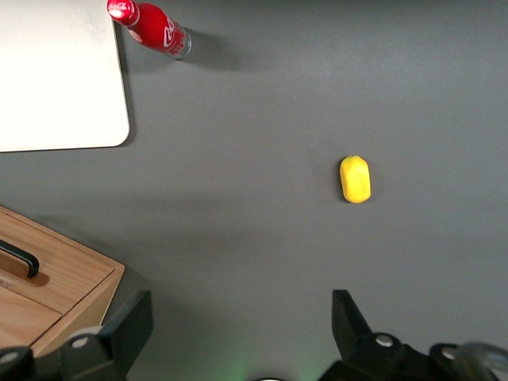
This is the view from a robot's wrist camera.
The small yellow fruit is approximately 4.4 cm in width.
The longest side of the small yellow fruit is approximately 8.0 cm.
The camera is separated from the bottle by 37.7 cm.
